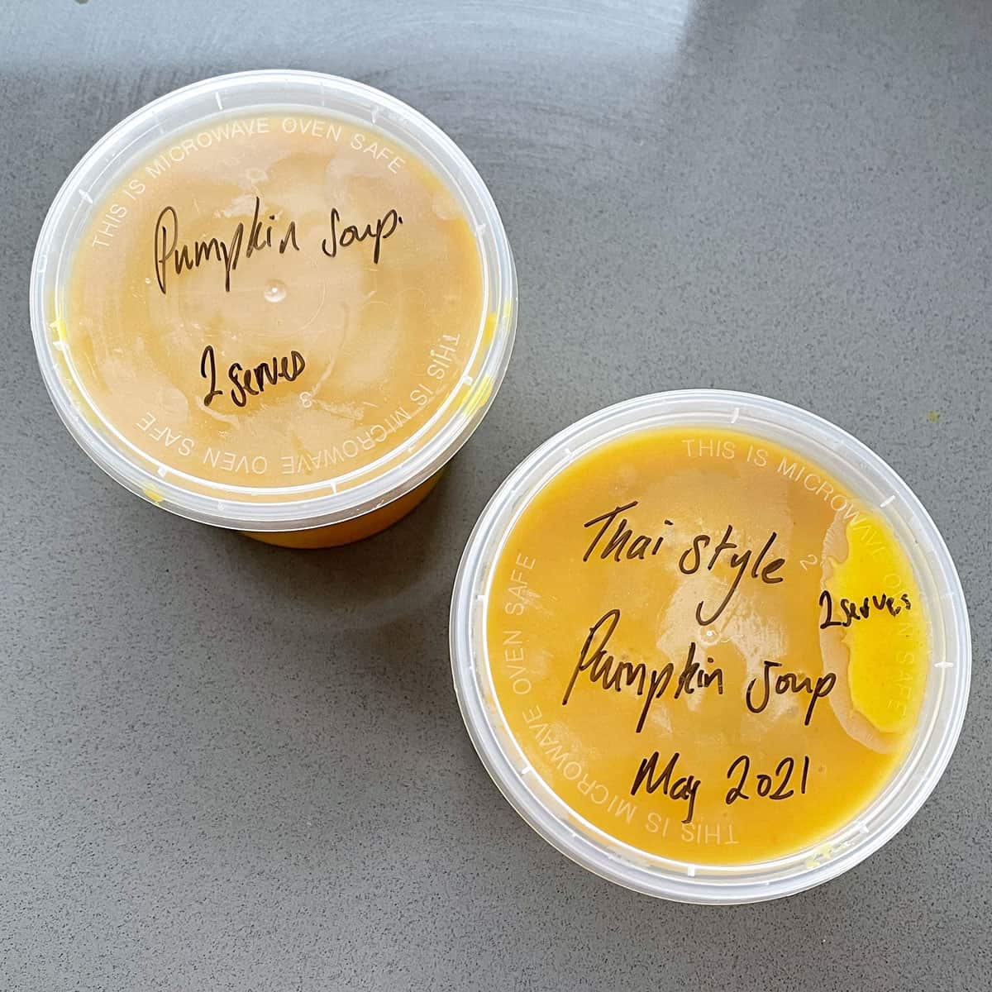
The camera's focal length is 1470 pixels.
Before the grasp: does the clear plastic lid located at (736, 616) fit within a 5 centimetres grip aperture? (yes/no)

No

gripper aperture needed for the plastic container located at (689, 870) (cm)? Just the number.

11.7

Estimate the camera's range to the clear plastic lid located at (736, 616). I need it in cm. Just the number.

33.2

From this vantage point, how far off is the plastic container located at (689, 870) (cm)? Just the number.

32.7

